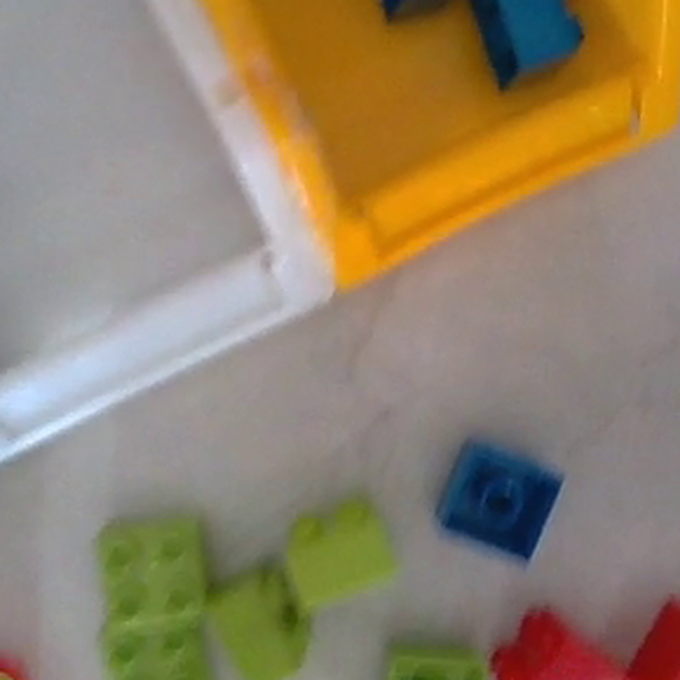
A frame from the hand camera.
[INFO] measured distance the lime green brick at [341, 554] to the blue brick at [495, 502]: 2.2 inches
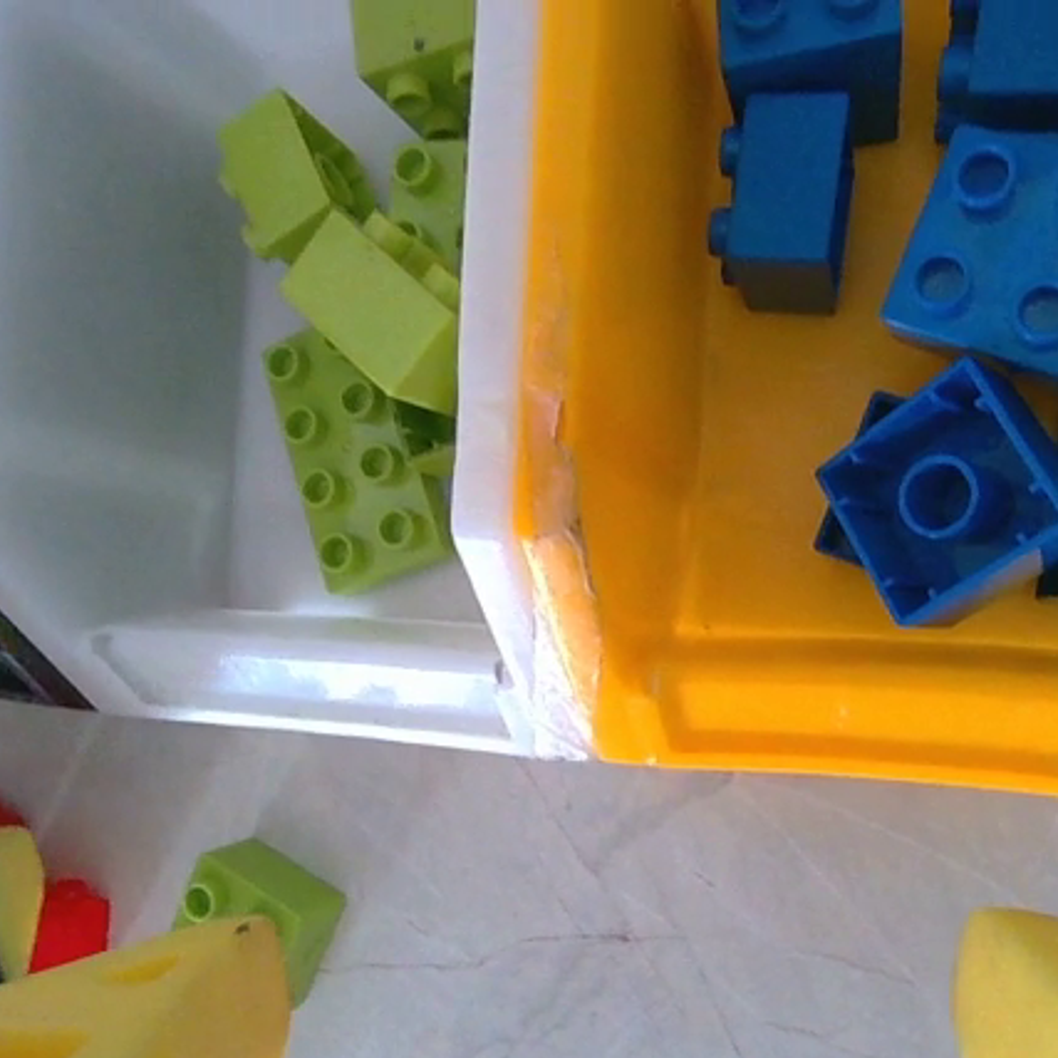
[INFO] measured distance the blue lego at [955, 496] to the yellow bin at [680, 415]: 2.2 inches
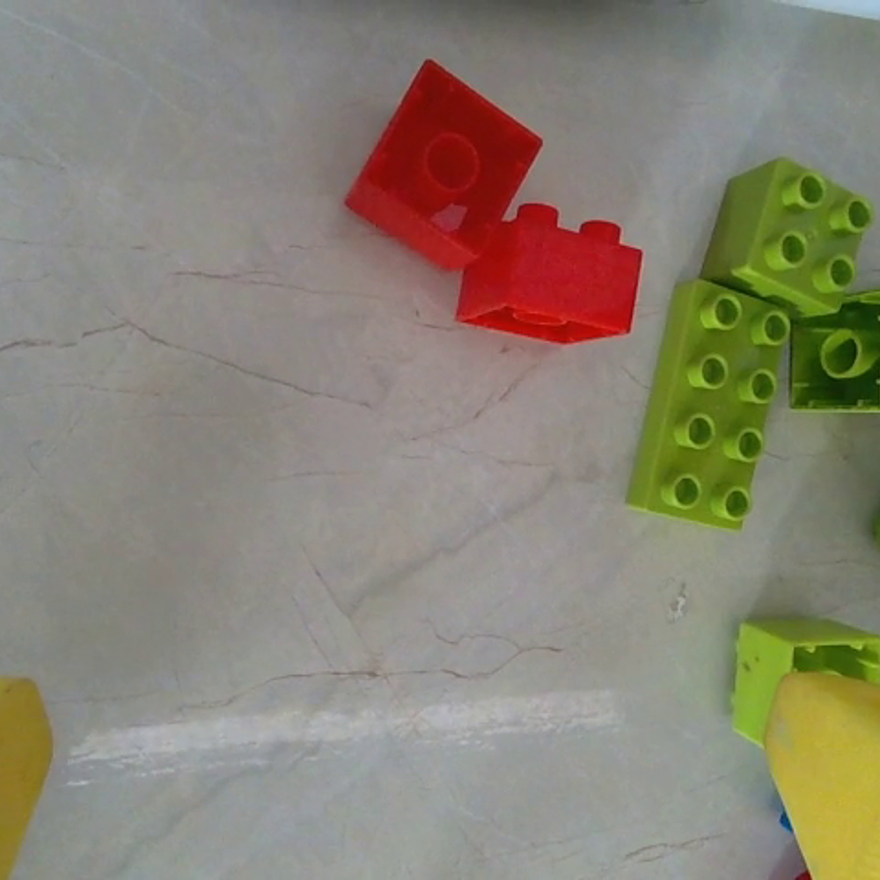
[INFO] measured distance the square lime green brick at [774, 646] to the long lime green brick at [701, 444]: 2.3 inches
